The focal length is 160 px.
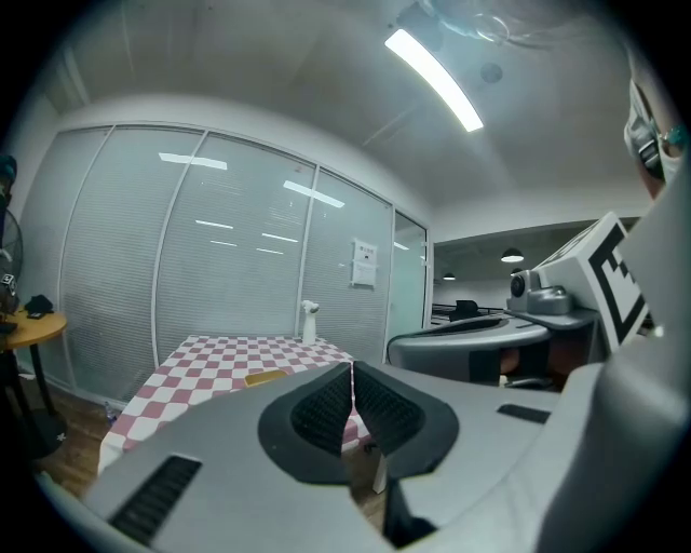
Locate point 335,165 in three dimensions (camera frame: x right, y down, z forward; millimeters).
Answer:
(-121, -1205, 1556)

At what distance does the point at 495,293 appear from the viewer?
4.42m

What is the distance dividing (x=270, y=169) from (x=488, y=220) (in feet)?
9.54

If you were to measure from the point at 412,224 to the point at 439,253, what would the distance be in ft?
12.81

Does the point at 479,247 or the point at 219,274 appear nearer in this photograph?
the point at 219,274

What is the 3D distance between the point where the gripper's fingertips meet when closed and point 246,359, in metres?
0.88

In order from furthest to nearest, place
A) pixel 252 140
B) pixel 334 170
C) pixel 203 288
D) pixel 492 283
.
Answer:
pixel 492 283 → pixel 334 170 → pixel 252 140 → pixel 203 288

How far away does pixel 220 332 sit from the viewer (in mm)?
966

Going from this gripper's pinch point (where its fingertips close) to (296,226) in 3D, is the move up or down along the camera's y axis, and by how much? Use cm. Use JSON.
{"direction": "up", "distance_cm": 48.9}

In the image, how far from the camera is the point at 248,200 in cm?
110.4

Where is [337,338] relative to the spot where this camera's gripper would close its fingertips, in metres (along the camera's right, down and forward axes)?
(-0.095, 0.532, 1.387)

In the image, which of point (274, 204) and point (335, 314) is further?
point (335, 314)

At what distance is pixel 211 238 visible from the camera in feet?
3.13

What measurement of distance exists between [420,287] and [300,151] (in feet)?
7.72

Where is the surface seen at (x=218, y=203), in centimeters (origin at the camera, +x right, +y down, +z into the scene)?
(-95.7, -55.3, 97.5)

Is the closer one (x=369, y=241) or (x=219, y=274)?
(x=219, y=274)

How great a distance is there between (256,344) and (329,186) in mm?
1529

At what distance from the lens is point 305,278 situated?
1.35 meters

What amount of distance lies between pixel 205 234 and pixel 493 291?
7047 millimetres

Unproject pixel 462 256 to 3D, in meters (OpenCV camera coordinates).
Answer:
(4.451, -0.799, 5.463)

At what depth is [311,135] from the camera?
140.9 cm

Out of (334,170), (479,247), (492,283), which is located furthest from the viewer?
(479,247)

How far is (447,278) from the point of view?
5.58 m

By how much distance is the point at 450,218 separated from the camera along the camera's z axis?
238.2 centimetres

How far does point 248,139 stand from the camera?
104.7 cm

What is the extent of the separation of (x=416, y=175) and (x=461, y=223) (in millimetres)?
1093

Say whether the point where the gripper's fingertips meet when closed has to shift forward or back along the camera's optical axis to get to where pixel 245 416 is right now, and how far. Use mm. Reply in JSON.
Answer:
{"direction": "back", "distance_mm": 60}
